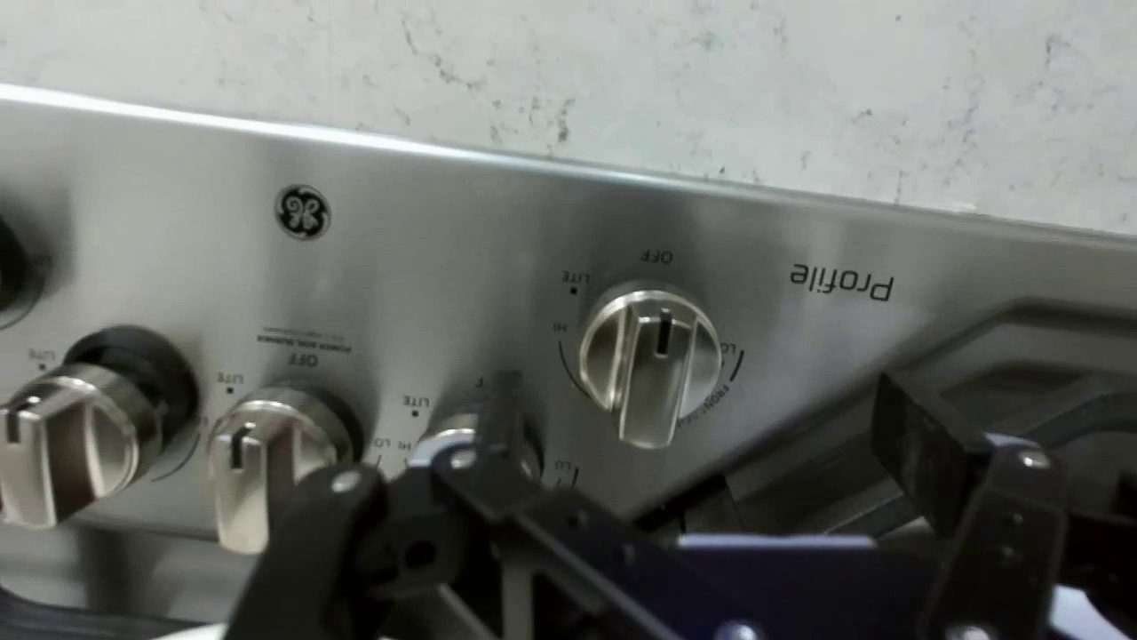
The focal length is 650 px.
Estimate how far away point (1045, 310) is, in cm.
20.5
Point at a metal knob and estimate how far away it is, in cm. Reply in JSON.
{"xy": [89, 420], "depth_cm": 19.3}
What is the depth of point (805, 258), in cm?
19.9
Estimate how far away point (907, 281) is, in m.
0.201
